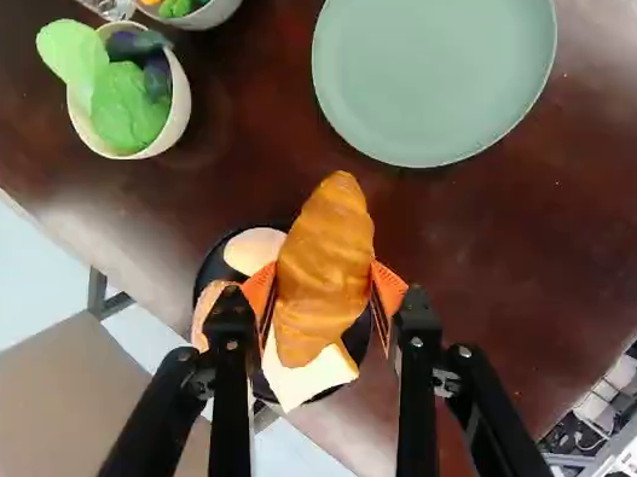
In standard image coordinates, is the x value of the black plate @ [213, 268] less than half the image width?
yes
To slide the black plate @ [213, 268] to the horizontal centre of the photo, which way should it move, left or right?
right
